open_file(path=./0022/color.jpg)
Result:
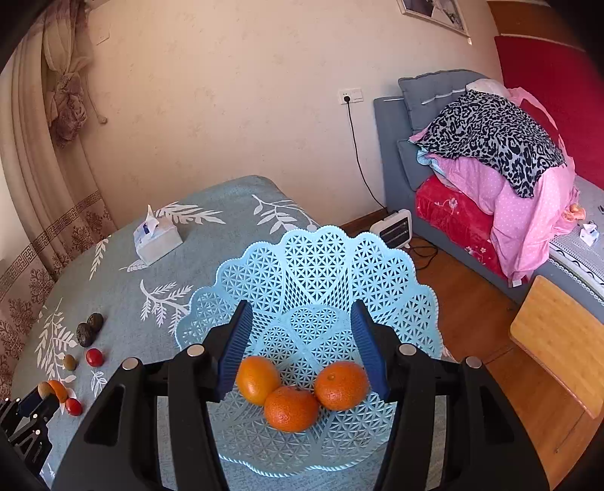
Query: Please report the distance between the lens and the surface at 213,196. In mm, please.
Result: 564
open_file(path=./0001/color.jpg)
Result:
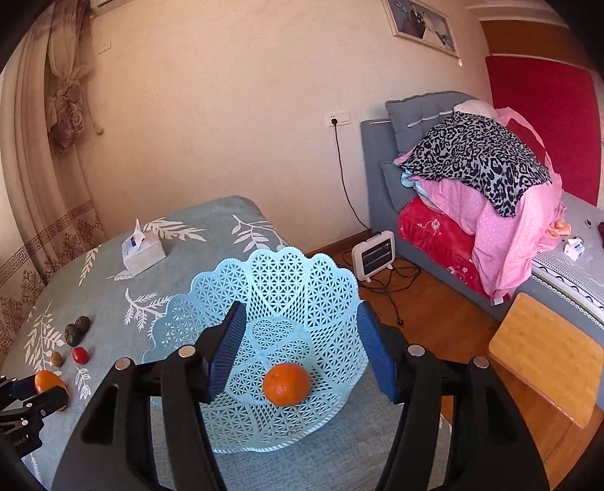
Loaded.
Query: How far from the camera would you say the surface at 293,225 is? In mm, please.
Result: 1480
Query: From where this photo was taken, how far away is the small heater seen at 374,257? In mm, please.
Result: 1337
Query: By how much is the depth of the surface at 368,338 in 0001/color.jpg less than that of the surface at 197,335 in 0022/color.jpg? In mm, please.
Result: 97
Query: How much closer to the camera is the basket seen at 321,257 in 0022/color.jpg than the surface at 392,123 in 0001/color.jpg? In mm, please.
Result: 1013
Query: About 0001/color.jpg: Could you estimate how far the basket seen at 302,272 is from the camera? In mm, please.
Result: 252
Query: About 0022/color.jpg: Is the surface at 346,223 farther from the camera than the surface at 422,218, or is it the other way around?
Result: surface at 346,223
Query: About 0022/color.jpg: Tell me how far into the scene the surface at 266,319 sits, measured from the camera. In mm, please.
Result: 234
